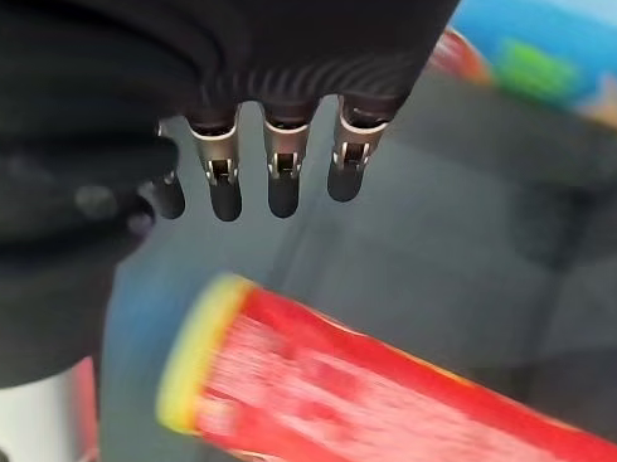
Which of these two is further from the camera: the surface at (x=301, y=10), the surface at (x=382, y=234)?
The surface at (x=382, y=234)
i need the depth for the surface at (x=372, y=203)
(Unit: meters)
About 0.363 m
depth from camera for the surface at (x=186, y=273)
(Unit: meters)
About 0.352 m
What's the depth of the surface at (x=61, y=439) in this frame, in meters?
About 0.056 m
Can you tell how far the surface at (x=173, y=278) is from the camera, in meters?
About 0.351 m
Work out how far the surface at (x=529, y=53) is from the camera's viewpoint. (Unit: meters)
About 0.184 m
